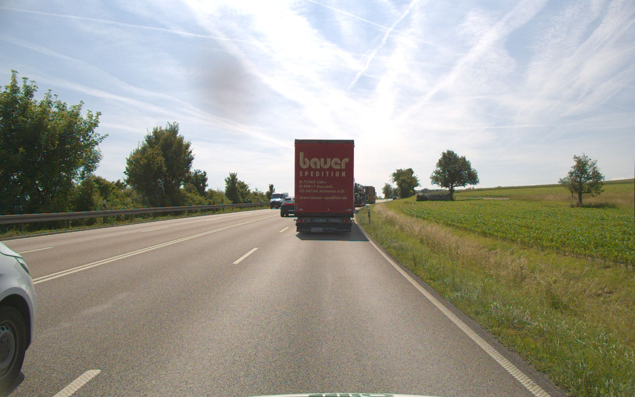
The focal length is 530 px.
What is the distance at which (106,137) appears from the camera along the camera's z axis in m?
31.2

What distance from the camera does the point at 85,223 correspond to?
32.2m

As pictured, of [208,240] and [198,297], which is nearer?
[198,297]

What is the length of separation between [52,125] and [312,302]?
26.8 meters

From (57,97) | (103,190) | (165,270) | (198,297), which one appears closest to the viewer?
(198,297)

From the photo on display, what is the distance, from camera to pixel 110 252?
600 inches

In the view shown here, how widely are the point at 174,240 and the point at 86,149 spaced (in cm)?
1482

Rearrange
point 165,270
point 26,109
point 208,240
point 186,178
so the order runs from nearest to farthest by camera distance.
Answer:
point 165,270
point 208,240
point 26,109
point 186,178

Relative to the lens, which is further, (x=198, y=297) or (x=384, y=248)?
(x=384, y=248)

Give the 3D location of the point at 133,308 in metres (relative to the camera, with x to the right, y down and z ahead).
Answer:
(-2.65, 1.51, 7.47)

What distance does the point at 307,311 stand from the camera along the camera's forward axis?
7256 mm

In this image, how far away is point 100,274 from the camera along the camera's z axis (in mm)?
10703

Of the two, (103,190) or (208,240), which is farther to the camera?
(103,190)

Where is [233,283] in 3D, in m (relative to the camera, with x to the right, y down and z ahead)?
(-1.59, 1.50, 9.57)

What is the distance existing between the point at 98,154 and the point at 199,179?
89.5 feet

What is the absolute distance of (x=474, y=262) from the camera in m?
14.9

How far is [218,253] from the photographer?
49.2 feet

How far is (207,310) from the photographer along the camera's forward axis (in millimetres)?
7255

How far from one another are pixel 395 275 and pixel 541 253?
12.4 m

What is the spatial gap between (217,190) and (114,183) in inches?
893

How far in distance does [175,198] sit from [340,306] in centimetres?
4403

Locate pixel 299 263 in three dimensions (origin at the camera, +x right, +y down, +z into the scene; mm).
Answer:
(-561, 1554, 12742)

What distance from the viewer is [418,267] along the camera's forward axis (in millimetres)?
11744
